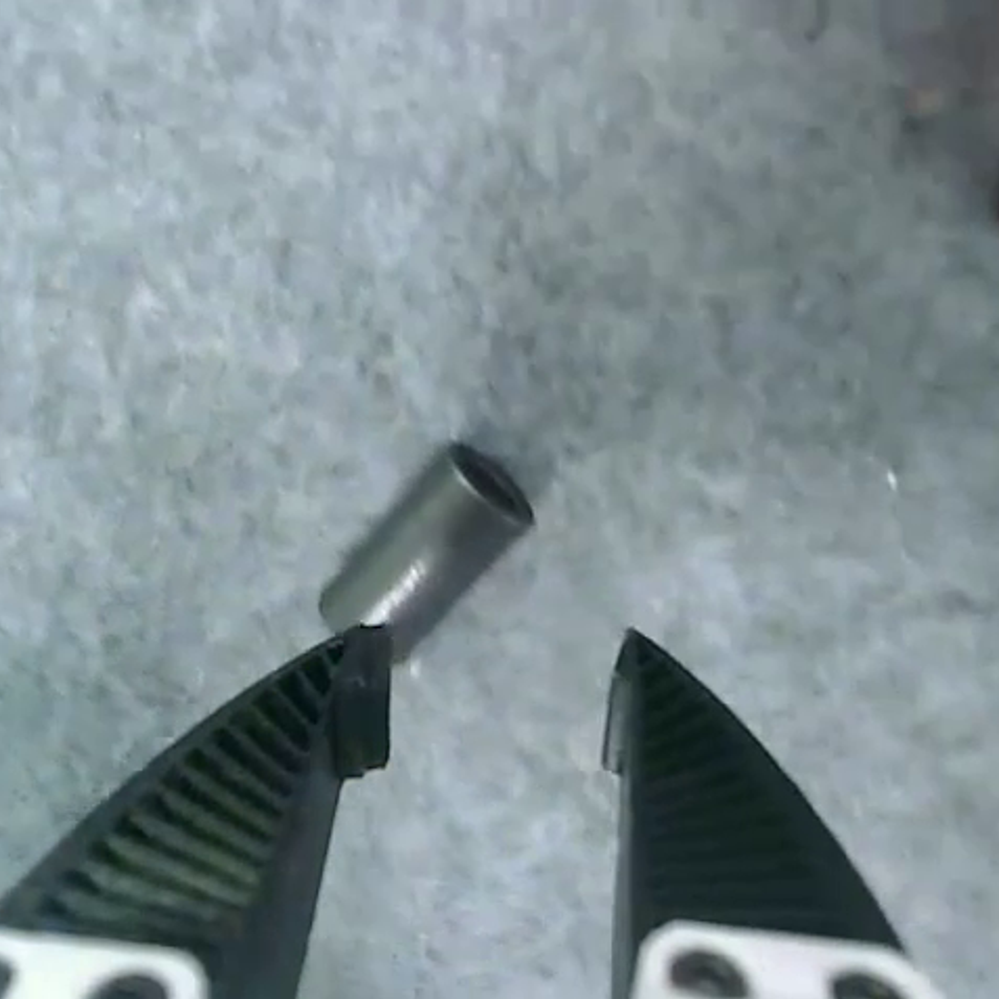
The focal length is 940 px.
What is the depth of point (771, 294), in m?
0.14
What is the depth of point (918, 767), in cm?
16.6
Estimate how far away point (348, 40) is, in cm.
13.3
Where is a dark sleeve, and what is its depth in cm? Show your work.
Pixel: (430, 547)
Edge pixels: (383, 515), (463, 592)
Span in the image = √((463 − 383)² + (592 − 515)²) = 111 px
True span ≈ 1.7 cm
Depth = focal length × true span ÷ span in the image = 940 × 1.7 ÷ 111 = 14.4 cm
